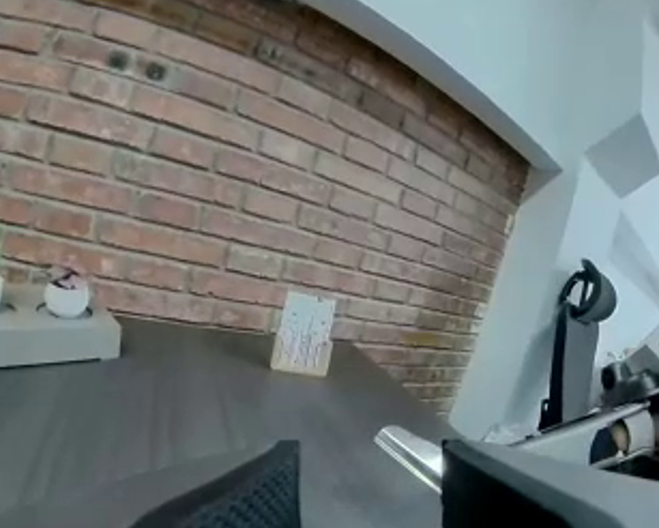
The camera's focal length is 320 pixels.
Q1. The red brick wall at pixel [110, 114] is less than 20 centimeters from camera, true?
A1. No.

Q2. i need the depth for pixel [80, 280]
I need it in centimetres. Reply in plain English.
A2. From the lens, pixel [80, 280] is about 38.8 centimeters away.

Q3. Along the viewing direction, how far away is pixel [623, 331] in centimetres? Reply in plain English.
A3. The distance between the camera and pixel [623, 331] comes out to 182.4 centimeters.

